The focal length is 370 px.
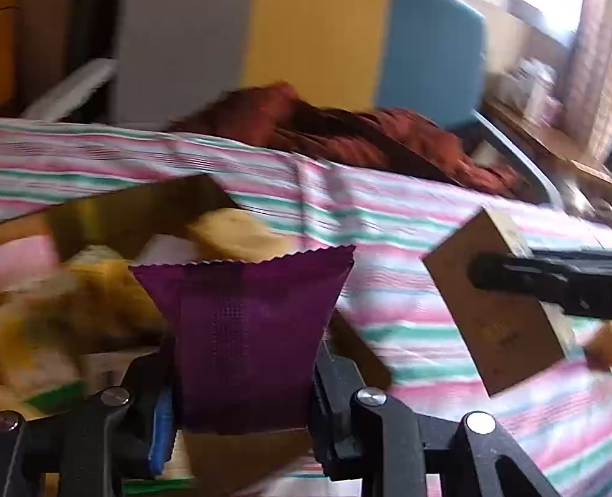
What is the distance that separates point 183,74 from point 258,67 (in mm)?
213

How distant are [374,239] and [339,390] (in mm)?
361

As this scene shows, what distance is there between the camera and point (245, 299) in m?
0.086

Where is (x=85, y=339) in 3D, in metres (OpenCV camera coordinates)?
(-0.159, 0.070, 0.235)

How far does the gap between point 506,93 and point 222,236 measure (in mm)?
1531

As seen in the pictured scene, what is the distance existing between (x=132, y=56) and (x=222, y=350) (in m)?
1.066

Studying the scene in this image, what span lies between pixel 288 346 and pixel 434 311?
31.7 cm

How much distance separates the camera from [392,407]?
7.5cm

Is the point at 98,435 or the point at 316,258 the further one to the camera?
the point at 316,258

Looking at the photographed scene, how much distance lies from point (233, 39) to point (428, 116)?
0.623 metres

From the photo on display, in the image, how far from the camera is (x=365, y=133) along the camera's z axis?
0.671 metres

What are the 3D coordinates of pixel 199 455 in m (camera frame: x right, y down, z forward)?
(-0.065, 0.140, 0.216)

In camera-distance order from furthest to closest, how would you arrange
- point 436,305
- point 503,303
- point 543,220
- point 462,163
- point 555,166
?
1. point 555,166
2. point 462,163
3. point 543,220
4. point 436,305
5. point 503,303

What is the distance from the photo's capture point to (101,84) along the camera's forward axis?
0.890m

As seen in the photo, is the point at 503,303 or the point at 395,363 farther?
the point at 395,363

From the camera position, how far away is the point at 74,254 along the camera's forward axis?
31.9 cm

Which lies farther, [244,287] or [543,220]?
[543,220]

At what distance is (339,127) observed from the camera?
0.676 metres

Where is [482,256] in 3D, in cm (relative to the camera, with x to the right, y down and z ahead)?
(9.7, 0.5, 18.9)

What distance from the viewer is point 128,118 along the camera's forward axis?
959mm

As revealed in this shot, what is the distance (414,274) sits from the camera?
0.406 m

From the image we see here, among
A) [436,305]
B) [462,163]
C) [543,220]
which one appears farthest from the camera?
[462,163]

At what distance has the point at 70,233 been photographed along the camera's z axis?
1.015 feet
